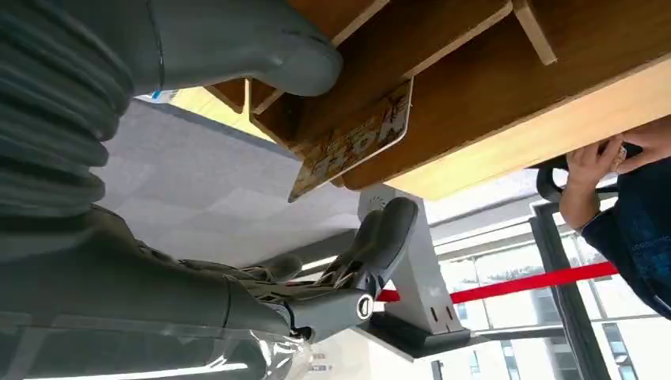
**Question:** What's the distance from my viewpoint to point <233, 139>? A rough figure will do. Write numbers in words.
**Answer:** one hundred seventy-six centimetres

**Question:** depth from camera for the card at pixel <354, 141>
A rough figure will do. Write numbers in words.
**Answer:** thirteen centimetres

